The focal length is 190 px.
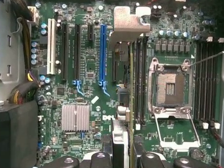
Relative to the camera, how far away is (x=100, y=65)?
1.004 feet

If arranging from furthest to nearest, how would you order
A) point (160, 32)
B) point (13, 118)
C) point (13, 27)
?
1. point (160, 32)
2. point (13, 27)
3. point (13, 118)

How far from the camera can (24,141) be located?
0.238 metres

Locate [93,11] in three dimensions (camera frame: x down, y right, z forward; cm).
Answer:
(-11.7, -3.0, 31.3)

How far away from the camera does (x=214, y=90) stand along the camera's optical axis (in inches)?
13.09

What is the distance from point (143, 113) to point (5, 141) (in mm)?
205

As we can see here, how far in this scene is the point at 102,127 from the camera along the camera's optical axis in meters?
0.320

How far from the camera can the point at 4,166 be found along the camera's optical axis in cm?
19.4

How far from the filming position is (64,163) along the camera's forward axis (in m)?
0.096

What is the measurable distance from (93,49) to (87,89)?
65mm

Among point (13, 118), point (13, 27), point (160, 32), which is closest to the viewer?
point (13, 118)

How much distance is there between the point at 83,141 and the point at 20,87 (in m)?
0.136

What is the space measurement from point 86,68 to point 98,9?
0.321 feet

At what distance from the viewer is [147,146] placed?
329mm

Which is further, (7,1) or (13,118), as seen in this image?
(7,1)

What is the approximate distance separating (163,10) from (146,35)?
58 mm

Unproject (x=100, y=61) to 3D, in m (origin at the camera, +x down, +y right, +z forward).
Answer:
(-0.036, -0.018, 0.305)

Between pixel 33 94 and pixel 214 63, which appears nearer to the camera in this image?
pixel 33 94

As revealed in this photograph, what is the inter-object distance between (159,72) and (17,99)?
0.713 feet

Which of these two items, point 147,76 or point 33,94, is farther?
point 147,76

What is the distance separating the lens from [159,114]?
31.8 centimetres

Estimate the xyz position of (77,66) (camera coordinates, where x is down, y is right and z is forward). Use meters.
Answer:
(-0.027, -0.055, 0.306)

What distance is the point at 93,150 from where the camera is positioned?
0.320 metres
